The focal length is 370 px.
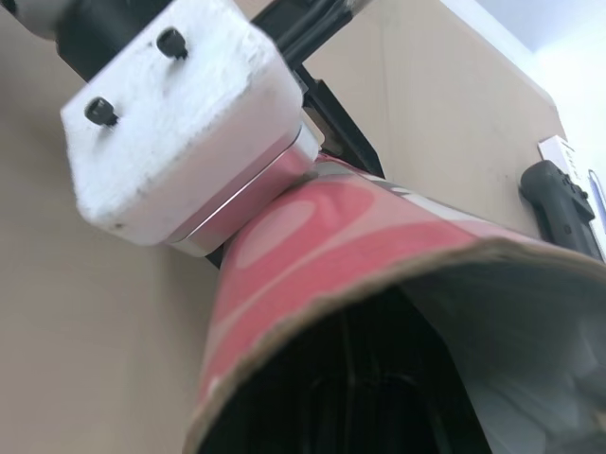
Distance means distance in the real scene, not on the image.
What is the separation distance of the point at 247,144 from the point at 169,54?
2.2cm

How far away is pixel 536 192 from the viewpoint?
15.10 inches

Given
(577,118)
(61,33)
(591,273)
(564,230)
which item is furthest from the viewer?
(577,118)

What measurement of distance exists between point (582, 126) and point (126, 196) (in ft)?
2.288

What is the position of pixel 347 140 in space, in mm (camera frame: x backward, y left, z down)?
(-139, -16, -33)

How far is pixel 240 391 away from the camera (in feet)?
0.187

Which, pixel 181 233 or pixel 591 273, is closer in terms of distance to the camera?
pixel 591 273

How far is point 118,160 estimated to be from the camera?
0.065 meters

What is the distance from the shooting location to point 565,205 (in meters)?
0.374

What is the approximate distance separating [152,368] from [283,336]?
0.392 ft

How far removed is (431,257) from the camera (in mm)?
39

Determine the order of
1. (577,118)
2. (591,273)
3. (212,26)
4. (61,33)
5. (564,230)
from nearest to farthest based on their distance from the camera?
1. (591,273)
2. (212,26)
3. (61,33)
4. (564,230)
5. (577,118)

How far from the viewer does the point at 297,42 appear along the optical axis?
0.094m

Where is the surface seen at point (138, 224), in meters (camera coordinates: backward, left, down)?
(-0.065, 0.029, -0.001)

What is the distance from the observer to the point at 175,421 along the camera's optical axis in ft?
0.444

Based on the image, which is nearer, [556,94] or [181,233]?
[181,233]

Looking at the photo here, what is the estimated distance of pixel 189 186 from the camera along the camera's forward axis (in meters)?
0.065

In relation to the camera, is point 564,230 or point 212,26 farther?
point 564,230

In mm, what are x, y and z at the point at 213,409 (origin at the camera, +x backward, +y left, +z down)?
(-40, 10, 20)

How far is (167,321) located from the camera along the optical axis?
149 mm

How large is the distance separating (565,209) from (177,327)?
1.287ft

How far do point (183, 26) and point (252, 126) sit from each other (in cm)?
2.7

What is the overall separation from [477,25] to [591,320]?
666 millimetres
